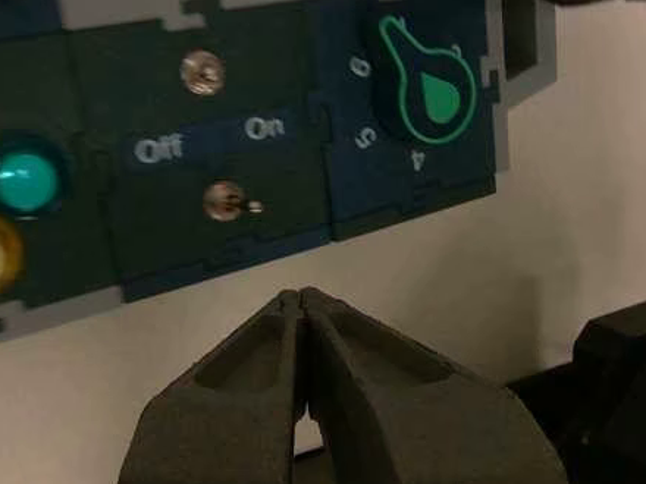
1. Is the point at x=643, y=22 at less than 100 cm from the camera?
yes
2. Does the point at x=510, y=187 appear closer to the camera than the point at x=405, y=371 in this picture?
no
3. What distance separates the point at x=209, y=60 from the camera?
approximately 25.0 cm
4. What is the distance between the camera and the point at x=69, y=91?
approximately 22.6 cm
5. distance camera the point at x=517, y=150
approximately 46.7 cm
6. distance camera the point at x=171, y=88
approximately 24.5 cm
